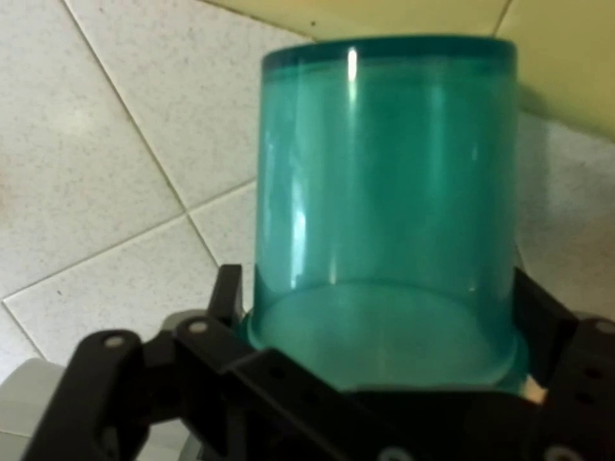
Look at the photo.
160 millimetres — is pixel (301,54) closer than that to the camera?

yep

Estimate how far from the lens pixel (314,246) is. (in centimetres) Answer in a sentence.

The estimated depth of pixel (314,246) from the camera is 13.0 centimetres.

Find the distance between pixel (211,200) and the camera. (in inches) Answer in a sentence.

The range from the camera to pixel (211,200) is 7.2 inches.

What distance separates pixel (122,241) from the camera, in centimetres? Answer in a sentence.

The distance between the lens and pixel (122,241) is 19.5 centimetres.

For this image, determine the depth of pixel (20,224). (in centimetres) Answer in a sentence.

In camera coordinates, pixel (20,224) has a depth of 19.7 centimetres.

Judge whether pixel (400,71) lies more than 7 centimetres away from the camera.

yep

